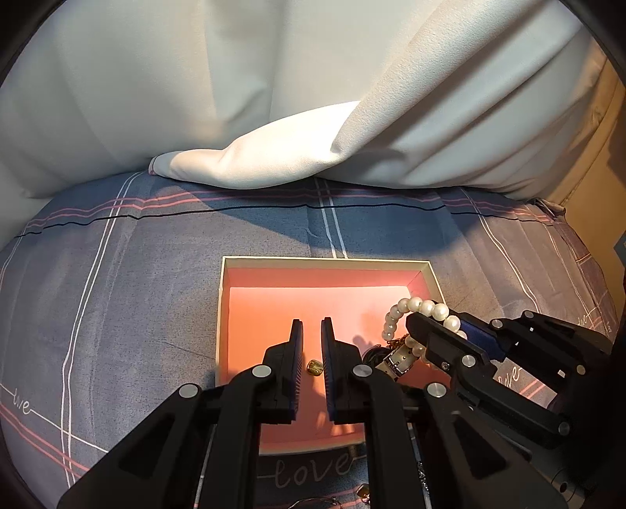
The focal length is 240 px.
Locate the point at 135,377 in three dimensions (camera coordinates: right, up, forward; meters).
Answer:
(-0.160, -0.102, 0.155)

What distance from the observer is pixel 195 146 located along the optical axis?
0.935 feet

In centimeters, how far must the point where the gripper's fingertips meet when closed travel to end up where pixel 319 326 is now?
9.2

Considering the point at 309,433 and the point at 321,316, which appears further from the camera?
the point at 321,316

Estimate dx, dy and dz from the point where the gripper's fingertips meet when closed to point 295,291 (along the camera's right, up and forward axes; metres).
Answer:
(-0.017, 0.007, 0.105)

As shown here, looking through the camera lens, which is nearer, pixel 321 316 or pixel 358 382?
pixel 358 382

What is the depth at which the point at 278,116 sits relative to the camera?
0.24 m

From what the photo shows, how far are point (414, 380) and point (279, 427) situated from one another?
132 millimetres

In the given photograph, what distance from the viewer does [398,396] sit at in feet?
0.21

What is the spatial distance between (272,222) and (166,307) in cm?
15.4

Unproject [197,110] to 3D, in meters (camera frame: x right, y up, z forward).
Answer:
(-0.146, 0.193, 0.232)

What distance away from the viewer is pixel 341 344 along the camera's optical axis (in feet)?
0.32

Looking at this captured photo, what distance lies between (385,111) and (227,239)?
205mm

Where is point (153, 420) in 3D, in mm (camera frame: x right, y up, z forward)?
(-49, -48, 49)

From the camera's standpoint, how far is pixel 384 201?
1.087 ft

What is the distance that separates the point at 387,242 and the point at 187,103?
31.0 cm

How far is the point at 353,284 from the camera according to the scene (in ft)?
0.81

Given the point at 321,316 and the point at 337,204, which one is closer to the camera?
the point at 321,316

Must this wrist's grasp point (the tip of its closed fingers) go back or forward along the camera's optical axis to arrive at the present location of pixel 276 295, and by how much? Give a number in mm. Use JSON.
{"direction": "forward", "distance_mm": 99}

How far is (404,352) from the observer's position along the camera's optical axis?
0.16 m

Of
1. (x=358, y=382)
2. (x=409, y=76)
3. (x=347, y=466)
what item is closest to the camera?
(x=358, y=382)

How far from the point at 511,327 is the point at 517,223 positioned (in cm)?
47.7

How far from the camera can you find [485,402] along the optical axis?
6.3 cm

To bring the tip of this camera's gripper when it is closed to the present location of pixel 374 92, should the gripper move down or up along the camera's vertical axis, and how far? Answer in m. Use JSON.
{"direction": "up", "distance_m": 0.148}

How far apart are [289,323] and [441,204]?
0.31 meters

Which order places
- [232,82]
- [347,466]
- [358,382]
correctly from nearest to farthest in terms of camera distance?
1. [358,382]
2. [347,466]
3. [232,82]

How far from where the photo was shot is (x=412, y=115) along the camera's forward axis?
0.589 feet
